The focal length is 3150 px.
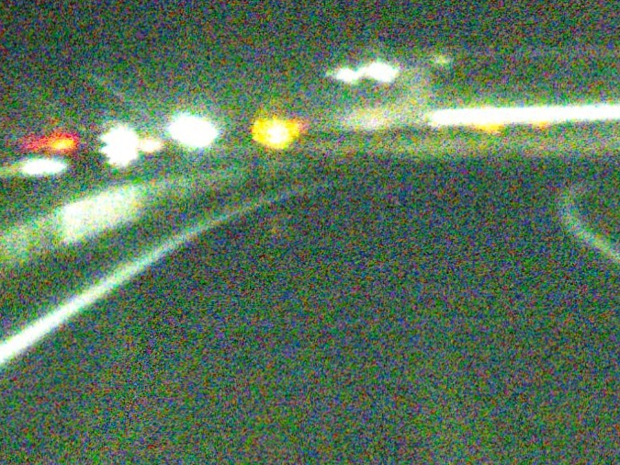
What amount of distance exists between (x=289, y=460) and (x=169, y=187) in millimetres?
28147

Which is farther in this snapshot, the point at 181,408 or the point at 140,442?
the point at 181,408

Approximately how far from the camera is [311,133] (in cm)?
6252

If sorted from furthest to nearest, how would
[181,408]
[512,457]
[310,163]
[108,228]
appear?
[310,163], [108,228], [181,408], [512,457]

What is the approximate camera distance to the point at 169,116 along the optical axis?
140 feet

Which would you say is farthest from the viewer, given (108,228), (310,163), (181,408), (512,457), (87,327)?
(310,163)

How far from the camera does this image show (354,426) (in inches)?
623

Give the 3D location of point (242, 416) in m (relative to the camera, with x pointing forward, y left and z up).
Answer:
(16.25, 0.34, -0.94)

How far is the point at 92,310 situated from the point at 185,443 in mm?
9931

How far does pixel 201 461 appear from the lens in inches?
563

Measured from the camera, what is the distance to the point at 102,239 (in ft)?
119

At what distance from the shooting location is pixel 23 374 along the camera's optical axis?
19.1 meters

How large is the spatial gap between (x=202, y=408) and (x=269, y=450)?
2.31 meters

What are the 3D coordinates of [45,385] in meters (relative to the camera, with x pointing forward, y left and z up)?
(18.31, 1.53, -0.88)

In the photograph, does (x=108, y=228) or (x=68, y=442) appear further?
(x=108, y=228)

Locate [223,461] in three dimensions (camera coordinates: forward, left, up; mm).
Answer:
(14223, 387, -1022)

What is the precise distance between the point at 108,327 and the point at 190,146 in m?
19.5

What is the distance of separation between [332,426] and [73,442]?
5.32ft

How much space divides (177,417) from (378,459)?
2.38m

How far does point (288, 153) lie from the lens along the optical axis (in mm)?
62778

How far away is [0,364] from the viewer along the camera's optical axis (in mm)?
19115

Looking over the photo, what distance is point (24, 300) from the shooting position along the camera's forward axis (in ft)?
86.0

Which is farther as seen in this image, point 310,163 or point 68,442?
point 310,163
